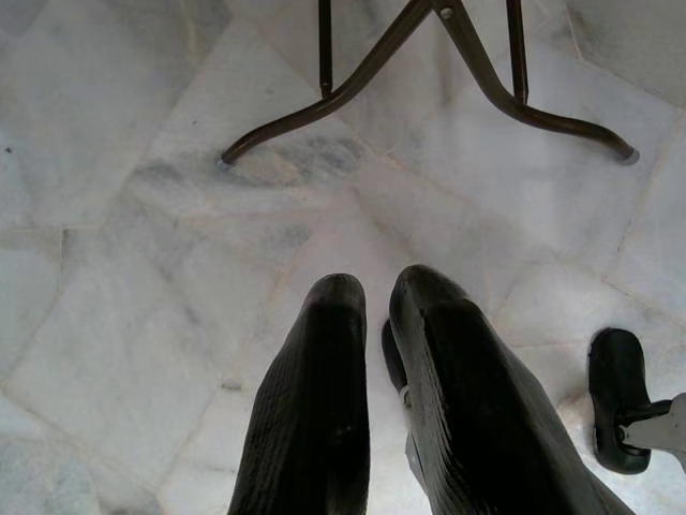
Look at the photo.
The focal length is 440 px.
Camera-to-point at <41, 121> range? A rough figure will do. Roughly 816 millimeters.
Camera-to-point at <194, 475> range? A rough figure will do. Roughly 671 millimeters.
Camera-to-point at <233, 129> range? A rough figure will do. Roughly 736 millimeters.
Camera-to-point at <598, 97> range? A rough figure will do. Roughly 692 millimeters.
Camera-to-point at <207, 319> range? A rough figure will do. Roughly 698 millimeters.
Camera-to-point at <396, 221> range? A rough figure will do. Roughly 690 millimeters.
What depth does the camera see the point at <184, 338> at? A rough figure will do. Roughly 698 millimeters.
